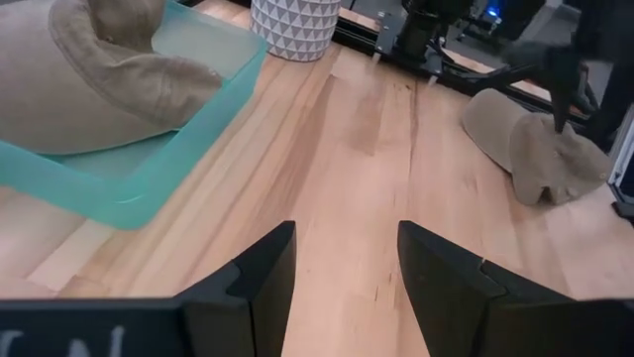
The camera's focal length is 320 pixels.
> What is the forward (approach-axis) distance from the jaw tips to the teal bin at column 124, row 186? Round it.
10 cm
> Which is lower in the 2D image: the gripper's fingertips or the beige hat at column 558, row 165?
the gripper's fingertips
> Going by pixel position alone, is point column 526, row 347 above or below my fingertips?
below
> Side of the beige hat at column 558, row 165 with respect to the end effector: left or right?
right
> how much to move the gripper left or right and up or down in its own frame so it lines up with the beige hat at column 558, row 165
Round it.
right by 30 cm and down by 7 cm
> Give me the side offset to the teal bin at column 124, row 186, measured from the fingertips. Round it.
left by 14 cm
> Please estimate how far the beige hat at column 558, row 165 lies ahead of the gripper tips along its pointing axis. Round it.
31 cm
